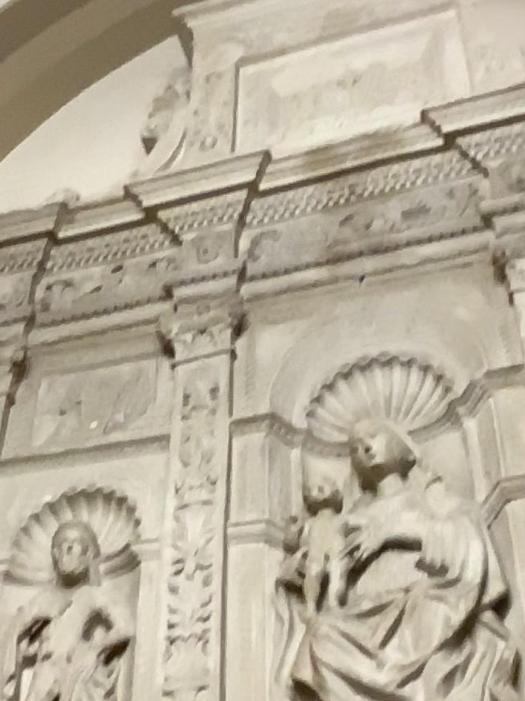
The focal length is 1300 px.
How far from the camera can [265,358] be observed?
120 inches

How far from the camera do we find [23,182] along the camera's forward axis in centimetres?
413

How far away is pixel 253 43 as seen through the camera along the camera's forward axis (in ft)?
12.8

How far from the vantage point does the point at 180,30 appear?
4.13 metres

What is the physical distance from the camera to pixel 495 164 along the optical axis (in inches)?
126

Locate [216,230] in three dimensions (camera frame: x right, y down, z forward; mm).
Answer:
(-118, -307, 3362)

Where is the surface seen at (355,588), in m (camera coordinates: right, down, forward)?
(0.18, 0.45, 2.45)

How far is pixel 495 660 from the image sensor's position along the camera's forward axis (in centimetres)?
228

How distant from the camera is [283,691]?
7.65 feet

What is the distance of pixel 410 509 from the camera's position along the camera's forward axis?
2579 mm

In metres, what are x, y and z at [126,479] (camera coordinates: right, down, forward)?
(-0.30, 0.28, 2.85)

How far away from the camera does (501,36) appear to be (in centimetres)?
364
